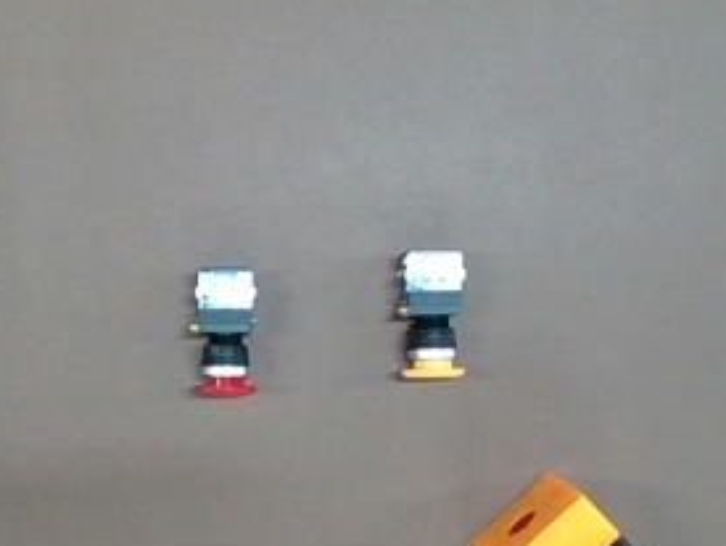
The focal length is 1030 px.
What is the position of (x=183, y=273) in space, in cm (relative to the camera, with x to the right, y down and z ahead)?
(-11.3, 0.0, 63.8)

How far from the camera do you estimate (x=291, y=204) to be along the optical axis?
0.645 metres

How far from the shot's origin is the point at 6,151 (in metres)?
0.628

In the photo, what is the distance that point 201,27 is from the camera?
25.19 inches

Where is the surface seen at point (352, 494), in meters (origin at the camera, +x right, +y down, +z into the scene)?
(-0.007, 0.142, 0.648)

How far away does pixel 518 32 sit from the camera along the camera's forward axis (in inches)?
25.93

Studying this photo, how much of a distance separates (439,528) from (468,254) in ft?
0.576

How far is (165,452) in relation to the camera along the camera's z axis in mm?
636

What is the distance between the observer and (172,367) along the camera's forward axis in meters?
0.637

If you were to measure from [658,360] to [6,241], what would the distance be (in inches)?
16.43

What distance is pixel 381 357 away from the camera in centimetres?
65.0

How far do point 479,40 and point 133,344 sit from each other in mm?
283

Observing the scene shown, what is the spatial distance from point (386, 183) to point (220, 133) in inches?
4.23

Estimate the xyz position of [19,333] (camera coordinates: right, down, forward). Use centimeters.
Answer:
(-21.7, 3.8, 62.8)

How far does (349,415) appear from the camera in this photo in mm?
648

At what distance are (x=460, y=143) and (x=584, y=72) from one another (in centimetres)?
8.6

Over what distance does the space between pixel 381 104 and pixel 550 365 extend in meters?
0.194

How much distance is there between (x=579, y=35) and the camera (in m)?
0.662
